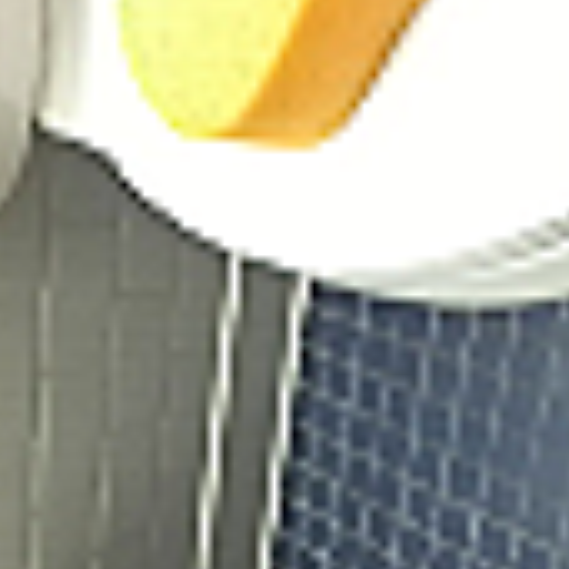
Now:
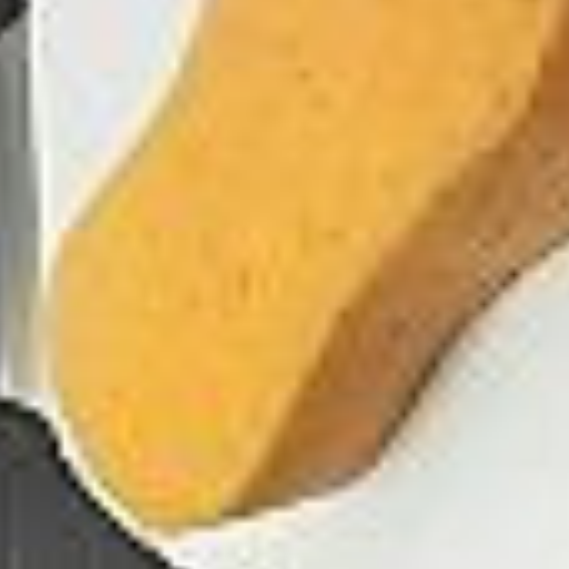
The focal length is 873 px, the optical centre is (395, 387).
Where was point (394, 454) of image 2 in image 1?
[364, 112]
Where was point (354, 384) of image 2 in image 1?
[338, 25]
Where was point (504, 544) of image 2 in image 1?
[439, 168]
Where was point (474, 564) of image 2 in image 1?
[417, 187]
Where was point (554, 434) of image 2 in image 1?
[478, 78]
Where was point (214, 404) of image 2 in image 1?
[237, 33]
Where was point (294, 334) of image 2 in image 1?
out of view
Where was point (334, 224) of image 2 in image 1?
out of view
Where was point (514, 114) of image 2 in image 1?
out of view
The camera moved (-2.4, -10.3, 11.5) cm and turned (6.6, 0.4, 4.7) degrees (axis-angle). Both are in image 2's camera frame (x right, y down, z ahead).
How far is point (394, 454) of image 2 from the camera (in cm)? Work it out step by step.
Match in image 1: (364, 112)
Lens distortion: small
Without the rotation = (364, 112) rotated by (-6.6, -0.4, -4.7) degrees = (341, 223)
Parallax in y = 223 − 454 = -231 px
Pixels from centre = 223 − 387 = -164 px
Depth = (focal length × move down − pixels from centre × move ahead) / parallax = (873 × (-10.3) − (-164) × 11.5) / (-231) = (-8991.9 − (-1886)) / (-231) = -7105.9 / (-231) = 30.8 cm
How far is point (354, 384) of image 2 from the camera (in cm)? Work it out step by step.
Match in image 1: (338, 25)
Lens distortion: small
Without the rotation = (338, 25) rotated by (-6.6, -0.4, -4.7) degrees = (310, 143)
Parallax in y = 143 − 384 = -241 px
Pixels from centre = 143 − 387 = -244 px
Depth = (focal length × move down − pixels from centre × move ahead) / parallax = (873 × (-10.3) − (-244) × 11.5) / (-241) = (-8991.9 − (-2806)) / (-241) = -6185.9 / (-241) = 25.7 cm
